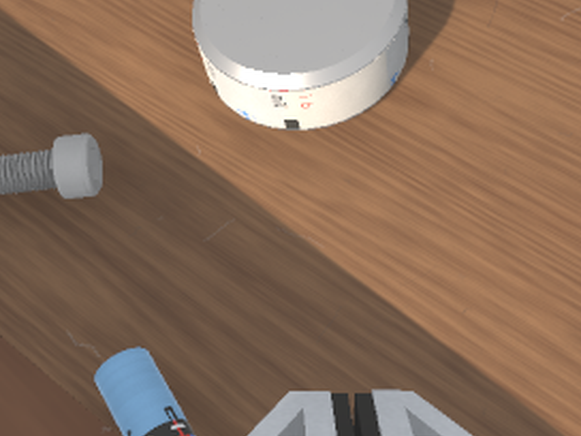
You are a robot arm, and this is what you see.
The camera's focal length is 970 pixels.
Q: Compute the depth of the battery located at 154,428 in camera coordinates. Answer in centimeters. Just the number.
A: 31.4
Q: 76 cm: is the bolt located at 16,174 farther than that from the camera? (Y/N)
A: N.
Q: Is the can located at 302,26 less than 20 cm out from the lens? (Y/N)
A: N.
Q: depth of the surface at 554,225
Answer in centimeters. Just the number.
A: 35.4
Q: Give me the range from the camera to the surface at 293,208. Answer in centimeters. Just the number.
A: 37.2
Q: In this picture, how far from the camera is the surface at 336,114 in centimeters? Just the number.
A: 37.8
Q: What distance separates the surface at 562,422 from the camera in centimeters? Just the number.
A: 32.0
